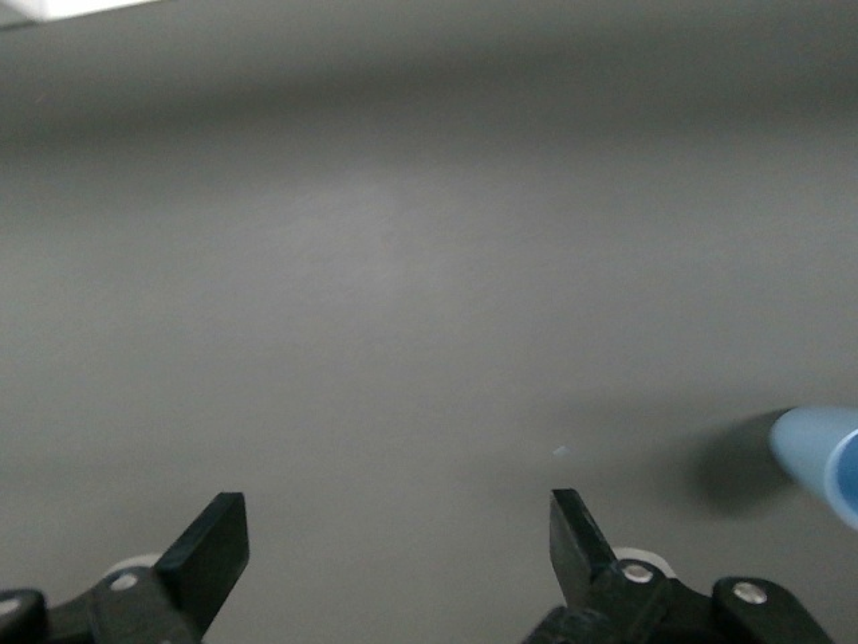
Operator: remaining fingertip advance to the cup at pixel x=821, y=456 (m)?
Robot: 0.195
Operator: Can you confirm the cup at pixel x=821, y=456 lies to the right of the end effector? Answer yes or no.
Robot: Yes
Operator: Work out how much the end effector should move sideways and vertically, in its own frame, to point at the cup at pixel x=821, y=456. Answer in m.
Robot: 0.283 right, then 0.046 down
